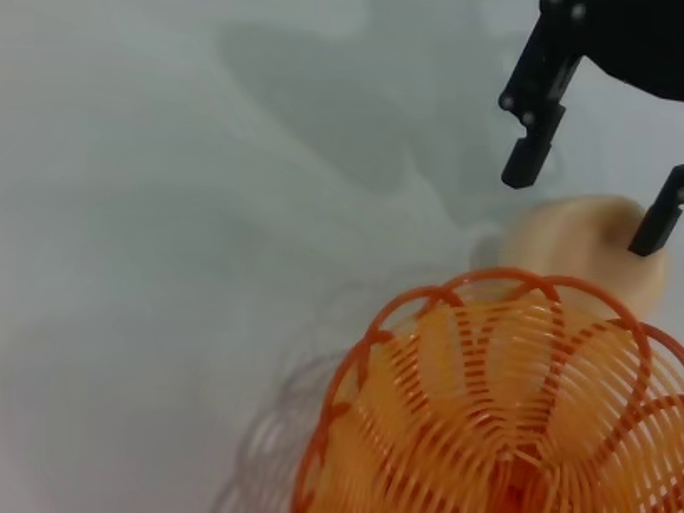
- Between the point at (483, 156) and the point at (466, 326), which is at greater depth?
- The point at (483, 156).
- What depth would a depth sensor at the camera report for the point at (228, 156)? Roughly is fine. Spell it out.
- Thirty-nine centimetres.
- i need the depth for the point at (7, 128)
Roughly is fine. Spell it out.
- Thirty-six centimetres.
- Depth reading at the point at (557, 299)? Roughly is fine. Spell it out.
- Thirty-four centimetres.
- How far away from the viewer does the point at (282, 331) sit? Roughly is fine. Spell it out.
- Thirty-five centimetres.
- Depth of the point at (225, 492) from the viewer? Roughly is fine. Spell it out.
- Thirty-one centimetres.
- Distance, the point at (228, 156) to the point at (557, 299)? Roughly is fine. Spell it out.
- Fourteen centimetres.
